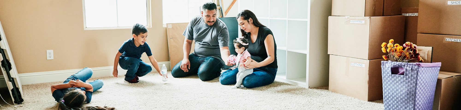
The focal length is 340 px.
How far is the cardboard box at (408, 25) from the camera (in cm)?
284.6
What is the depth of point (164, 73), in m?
3.594
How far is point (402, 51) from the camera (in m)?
2.295
